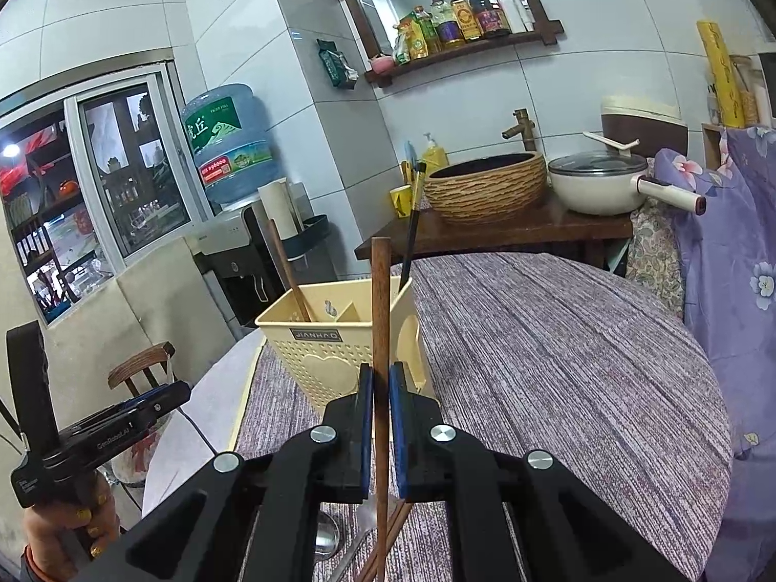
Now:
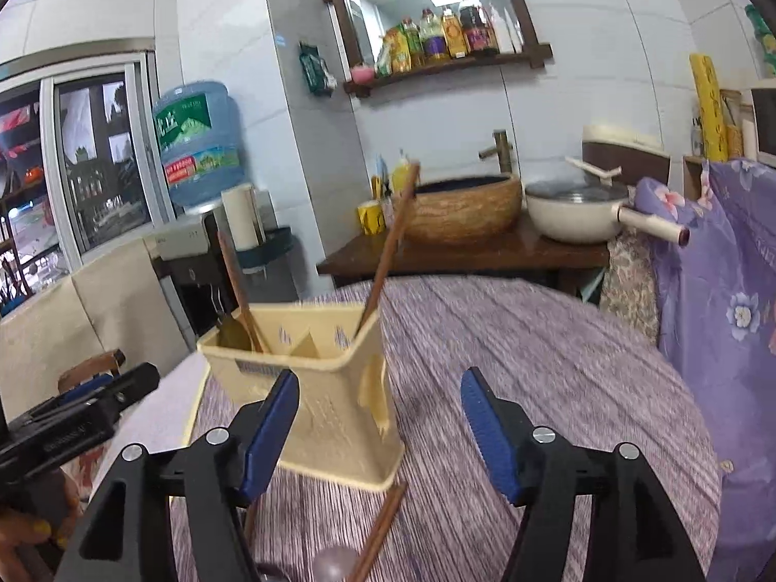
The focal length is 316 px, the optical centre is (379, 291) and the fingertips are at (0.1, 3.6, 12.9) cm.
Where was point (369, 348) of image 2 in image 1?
[403, 311]
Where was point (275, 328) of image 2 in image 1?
[322, 302]
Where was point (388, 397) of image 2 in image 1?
[424, 359]
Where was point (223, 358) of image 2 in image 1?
[279, 326]
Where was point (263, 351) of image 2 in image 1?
[313, 321]
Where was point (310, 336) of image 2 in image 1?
[353, 305]
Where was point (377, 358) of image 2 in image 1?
[411, 320]
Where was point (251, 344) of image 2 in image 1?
[302, 317]
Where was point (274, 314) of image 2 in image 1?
[321, 288]
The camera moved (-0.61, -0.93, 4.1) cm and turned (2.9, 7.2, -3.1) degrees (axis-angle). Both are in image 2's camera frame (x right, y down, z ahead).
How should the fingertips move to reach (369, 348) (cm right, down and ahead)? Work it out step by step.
In image 1: (403, 311)
Lens distortion: small
Without the rotation = (403, 311) rotated by (-2.9, -7.2, 3.1) degrees = (362, 327)
Parallax in y = 327 - 348 = -21 px
Pixels from centre = 327 - 291 = 36 px
Depth = (focal length · move down - pixels from centre · move ahead) / parallax = (316 · (-0.93) - 36 · 4.1) / (-21) = (-293.88 - 147.6) / (-21) = -441.48 / (-21) = 21.0 cm
Right of the camera = (x - centre x) · depth / focal length = (369 - 379) · 21.0 / 316 = -0.7 cm
Down from the camera = (y - centre y) · depth / focal length = (348 - 291) · 21.0 / 316 = 3.8 cm
Offset = (right, down, depth) - fingertips = (-0.7, 3.8, 21.0) - (0.1, 3.6, 12.9) = (-0.8, 0.2, 8.1) cm
Would the fingertips close on that exact spot? no
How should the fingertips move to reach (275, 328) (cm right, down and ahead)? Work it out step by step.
In image 1: (322, 302)
Lens distortion: too large to triangulate
Depth by eye ≈ 27.0 cm
Right of the camera ≈ -9.2 cm
Down from the camera ≈ 3.3 cm
Offset = (right, down, depth) - fingertips = (-9.2, 3.3, 27.0) - (0.1, 3.6, 12.9) = (-9.3, -0.3, 14.1) cm
Would the fingertips close on that exact spot? no
